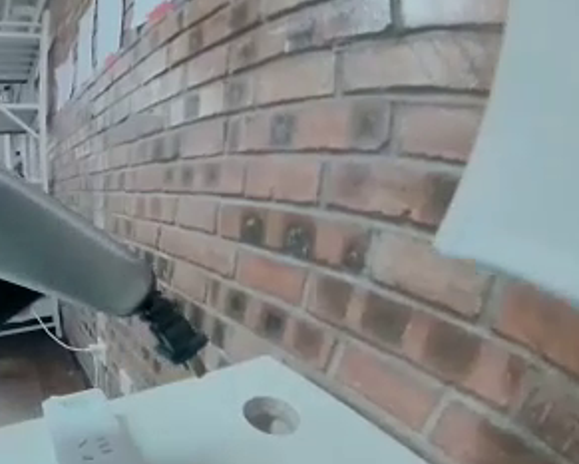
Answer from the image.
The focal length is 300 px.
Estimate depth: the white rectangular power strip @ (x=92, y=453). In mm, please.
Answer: 129 millimetres
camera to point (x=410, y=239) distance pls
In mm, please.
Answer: 302 millimetres
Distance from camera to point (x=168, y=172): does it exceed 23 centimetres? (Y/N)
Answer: Y
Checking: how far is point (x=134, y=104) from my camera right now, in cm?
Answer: 65.4 centimetres
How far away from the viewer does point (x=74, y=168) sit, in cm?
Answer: 101.6 centimetres
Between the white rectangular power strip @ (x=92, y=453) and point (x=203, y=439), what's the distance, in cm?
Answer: 10.4 centimetres
